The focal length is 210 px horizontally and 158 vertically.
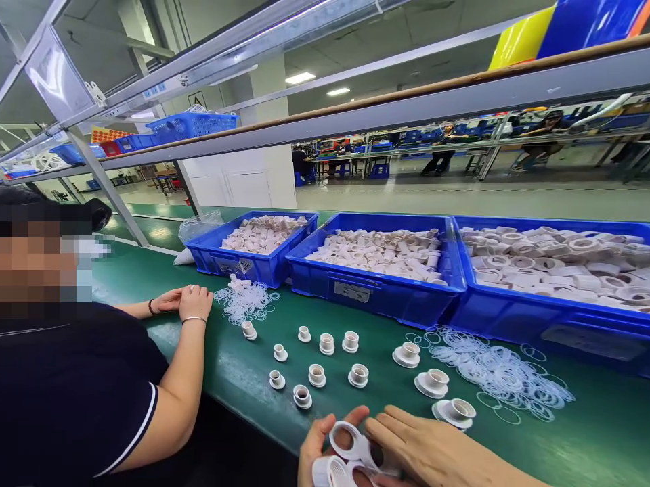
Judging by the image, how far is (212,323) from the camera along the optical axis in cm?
52.1

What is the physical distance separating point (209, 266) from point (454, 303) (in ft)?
2.19

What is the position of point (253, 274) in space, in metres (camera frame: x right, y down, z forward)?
(-0.225, 0.136, 0.657)

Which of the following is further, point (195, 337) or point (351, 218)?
point (351, 218)

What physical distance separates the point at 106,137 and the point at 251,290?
37.76 inches

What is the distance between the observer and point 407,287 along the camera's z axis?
50.5 cm

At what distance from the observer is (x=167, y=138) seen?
0.61 m

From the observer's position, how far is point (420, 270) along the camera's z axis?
63.9cm

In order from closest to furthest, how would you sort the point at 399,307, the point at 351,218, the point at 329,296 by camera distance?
the point at 399,307 < the point at 329,296 < the point at 351,218

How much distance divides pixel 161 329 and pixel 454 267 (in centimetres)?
76.1

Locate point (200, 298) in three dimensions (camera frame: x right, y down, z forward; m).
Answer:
(-0.311, 0.190, 0.477)

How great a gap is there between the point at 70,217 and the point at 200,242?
44.8cm

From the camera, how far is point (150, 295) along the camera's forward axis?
2.017 feet

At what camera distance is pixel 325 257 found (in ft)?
2.24

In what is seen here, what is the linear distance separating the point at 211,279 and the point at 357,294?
0.53 metres

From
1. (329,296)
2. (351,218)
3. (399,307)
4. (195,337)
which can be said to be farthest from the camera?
(351,218)

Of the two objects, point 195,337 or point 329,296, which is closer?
point 195,337

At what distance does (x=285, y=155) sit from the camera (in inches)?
91.03

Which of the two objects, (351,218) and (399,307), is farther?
(351,218)

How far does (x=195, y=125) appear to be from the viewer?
58.0 cm

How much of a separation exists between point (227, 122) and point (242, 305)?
0.85 m

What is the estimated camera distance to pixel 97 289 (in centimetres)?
57.2

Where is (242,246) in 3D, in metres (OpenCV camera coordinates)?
(-0.319, 0.019, 0.796)
